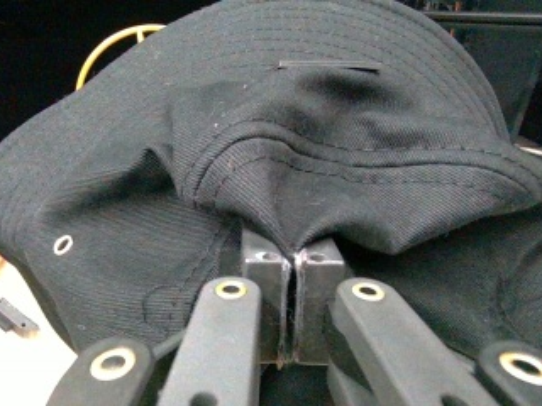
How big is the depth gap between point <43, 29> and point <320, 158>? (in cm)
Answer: Estimated 90.4cm.
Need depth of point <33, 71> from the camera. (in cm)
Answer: I'd estimate 101.6cm.
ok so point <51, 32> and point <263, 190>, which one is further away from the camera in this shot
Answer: Farther: point <51, 32>
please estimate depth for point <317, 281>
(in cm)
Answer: Roughly 8.1cm.
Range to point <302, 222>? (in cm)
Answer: Looks like 8.8cm.
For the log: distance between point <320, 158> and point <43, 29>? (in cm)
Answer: Straight line: 122.5cm.
